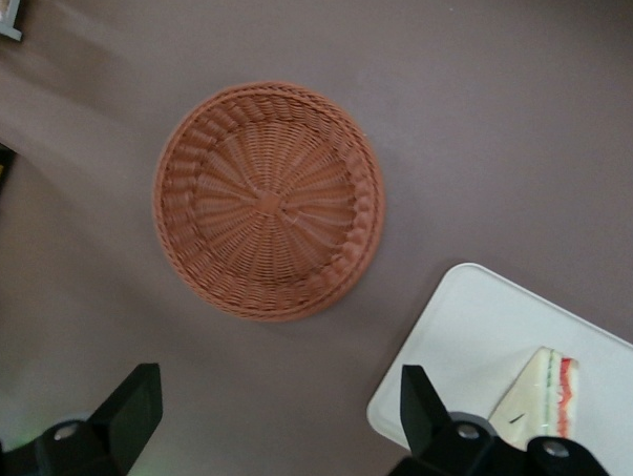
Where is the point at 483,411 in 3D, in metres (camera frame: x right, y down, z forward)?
(0.222, 0.230, 0.539)

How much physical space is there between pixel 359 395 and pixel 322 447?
9.5 cm

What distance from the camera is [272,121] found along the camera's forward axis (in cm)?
52.7

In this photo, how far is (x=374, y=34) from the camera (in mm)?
512

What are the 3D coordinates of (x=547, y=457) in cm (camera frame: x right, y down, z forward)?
(5.3, 5.0, 9.2)

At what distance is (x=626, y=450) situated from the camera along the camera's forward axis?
517 mm

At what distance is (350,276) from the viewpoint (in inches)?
19.44

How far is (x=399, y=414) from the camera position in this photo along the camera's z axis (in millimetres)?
553

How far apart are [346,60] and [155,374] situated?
47.5cm

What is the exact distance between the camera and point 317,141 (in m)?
0.518

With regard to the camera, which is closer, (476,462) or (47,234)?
(476,462)

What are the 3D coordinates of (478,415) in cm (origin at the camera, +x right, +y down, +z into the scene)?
(21.6, 23.6, 54.0)

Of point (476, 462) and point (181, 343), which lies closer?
point (476, 462)

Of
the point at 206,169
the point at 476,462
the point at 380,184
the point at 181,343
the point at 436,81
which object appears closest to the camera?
the point at 476,462

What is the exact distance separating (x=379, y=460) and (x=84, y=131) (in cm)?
62.7

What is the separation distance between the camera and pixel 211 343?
1.918 feet

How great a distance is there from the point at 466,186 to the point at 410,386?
0.431 metres

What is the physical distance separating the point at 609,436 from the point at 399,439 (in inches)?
10.37

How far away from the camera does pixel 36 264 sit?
0.613 m

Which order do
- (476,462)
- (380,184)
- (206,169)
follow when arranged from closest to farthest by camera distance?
(476,462) < (380,184) < (206,169)

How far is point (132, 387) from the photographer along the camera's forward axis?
12.7 cm

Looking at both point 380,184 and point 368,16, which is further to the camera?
point 368,16

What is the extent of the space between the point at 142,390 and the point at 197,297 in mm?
465
